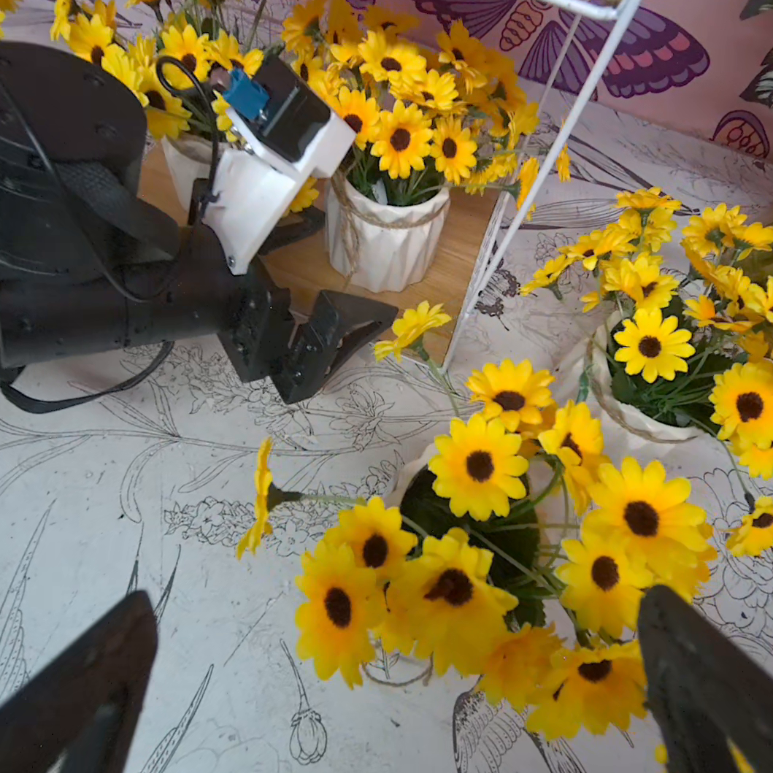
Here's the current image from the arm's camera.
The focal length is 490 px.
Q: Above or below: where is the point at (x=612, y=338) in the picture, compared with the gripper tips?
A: above
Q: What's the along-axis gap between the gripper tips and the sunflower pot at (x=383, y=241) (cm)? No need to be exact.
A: 27
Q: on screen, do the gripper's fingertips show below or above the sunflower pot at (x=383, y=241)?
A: below
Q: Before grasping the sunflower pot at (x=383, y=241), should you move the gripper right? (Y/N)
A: N
